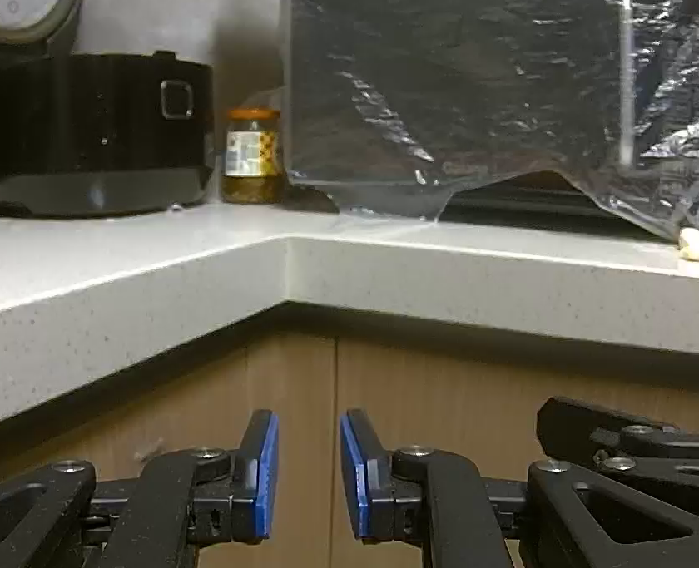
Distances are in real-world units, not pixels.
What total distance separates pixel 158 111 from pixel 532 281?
16.46 inches

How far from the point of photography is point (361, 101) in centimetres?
60.6

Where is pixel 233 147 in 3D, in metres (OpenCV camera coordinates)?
(-0.141, -0.167, 0.736)

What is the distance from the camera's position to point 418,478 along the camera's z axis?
108 millimetres

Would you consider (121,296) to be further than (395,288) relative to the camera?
No

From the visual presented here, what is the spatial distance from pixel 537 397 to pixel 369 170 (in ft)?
0.96

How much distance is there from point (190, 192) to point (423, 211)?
26.7 cm

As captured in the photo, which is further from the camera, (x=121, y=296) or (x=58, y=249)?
(x=58, y=249)

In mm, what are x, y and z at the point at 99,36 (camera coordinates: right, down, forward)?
(-404, -407, 895)

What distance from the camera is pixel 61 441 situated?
31.7cm

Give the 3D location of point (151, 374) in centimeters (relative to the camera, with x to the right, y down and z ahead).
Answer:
(-12.6, 5.9, 38.1)

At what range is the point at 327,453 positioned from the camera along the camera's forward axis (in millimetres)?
530

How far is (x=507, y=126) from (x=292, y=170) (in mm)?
235

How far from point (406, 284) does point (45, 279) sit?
24.9cm

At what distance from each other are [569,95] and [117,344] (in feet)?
1.40

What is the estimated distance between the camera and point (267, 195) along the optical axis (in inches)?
29.50

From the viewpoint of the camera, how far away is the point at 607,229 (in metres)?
0.58

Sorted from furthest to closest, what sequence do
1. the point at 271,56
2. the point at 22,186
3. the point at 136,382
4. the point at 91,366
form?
the point at 271,56 → the point at 22,186 → the point at 136,382 → the point at 91,366

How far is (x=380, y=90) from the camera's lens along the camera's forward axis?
59.7 centimetres

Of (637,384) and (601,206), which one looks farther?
(601,206)

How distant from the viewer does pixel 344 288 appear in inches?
18.53

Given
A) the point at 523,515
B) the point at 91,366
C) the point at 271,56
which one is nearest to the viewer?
the point at 523,515

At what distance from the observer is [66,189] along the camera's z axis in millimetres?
574
